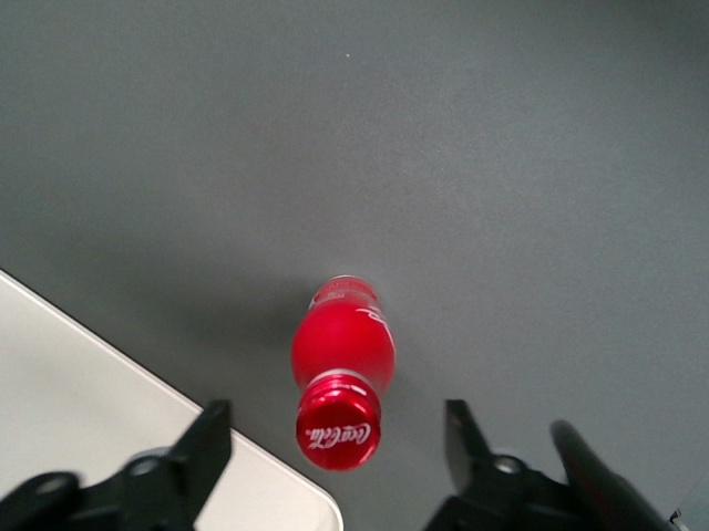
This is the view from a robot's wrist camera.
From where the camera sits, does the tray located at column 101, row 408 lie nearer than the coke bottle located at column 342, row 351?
No
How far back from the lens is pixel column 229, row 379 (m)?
Depth: 0.305 m.
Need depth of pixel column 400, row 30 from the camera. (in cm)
28.3 cm from the camera.
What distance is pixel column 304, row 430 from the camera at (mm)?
The camera is 128 mm from pixel column 304, row 430.
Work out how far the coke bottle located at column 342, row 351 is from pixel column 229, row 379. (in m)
Somewhere around 0.173 m.
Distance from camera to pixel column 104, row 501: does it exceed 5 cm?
Yes
